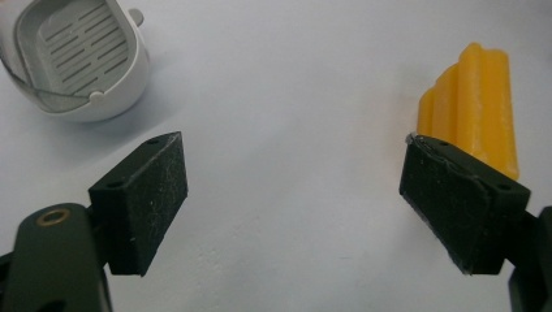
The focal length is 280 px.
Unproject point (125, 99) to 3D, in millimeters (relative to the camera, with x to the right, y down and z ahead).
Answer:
(-111, -42, 207)

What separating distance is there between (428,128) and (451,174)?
17.5 cm

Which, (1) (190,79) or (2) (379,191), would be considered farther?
(1) (190,79)

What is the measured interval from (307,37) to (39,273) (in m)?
0.289

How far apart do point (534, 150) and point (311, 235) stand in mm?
223

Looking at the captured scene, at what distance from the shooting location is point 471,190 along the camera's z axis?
0.072 meters

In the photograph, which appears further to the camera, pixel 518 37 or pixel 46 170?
pixel 518 37

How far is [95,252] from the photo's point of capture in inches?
2.28

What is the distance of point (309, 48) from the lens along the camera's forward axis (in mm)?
284

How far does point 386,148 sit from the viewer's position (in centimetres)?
24.1

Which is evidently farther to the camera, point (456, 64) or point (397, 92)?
point (397, 92)

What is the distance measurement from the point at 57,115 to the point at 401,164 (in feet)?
0.849

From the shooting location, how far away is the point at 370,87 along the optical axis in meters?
0.268

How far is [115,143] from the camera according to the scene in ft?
0.736

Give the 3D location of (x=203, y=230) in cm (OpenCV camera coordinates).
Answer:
(-5.1, 5.3, 19.9)

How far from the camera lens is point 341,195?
219 millimetres

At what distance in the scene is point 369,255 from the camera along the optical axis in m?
0.201
